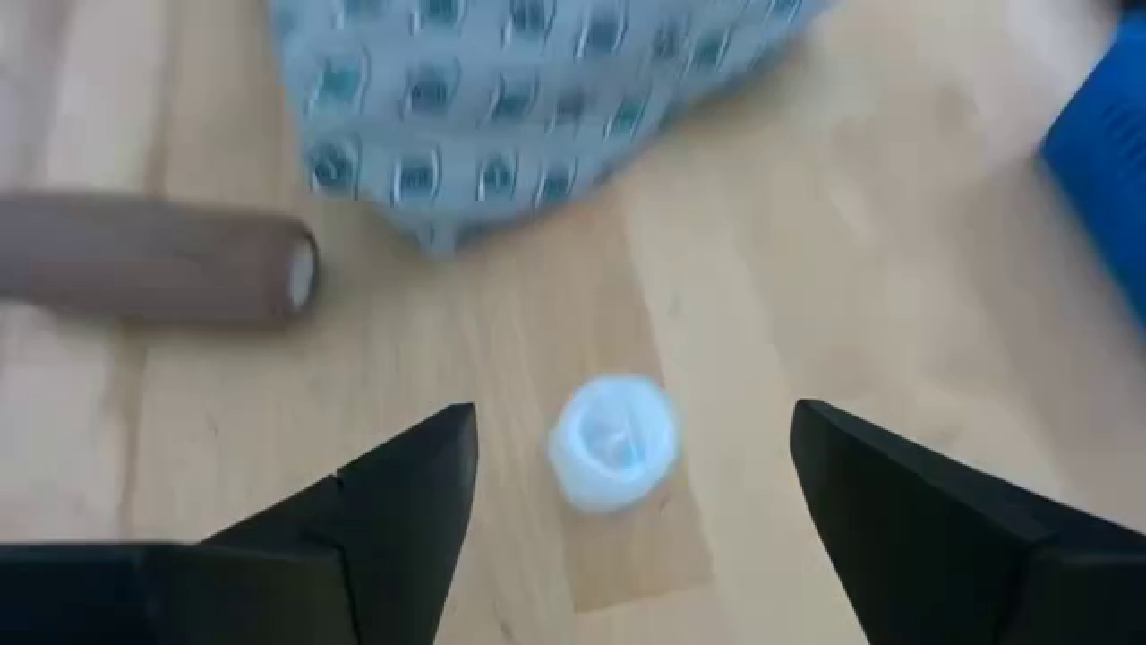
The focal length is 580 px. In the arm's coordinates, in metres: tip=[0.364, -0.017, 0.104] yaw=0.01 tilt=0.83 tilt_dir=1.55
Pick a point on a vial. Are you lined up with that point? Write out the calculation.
Vial: pixel (613, 441)
Spot straight below the gripper: (593, 512)
Gap right in the picture: about 0.007 m
Gap up in the picture: about 0.022 m
Picture right, in the arm's axes = (cos(yaw), sin(yaw)) = (cos(0.01), sin(0.01)) = (1.000, 0.010)
Picture up, in the arm's axes = (-sin(yaw), cos(yaw)) = (-0.010, 1.000)
Move = gap right * picture right + gap up * picture up = 0.007 * (1.000, 0.010) + 0.022 * (-0.010, 1.000) = (0.007, 0.022) m
Target = tip + move = (0.364, -0.017) + (0.007, 0.022) = (0.371, 0.005) m
Distance to move = sqrt(0.007^2 + 0.022^2) = 0.023 m
Lined up (within 0.02 m)? 0.023 >= 0.02, so no
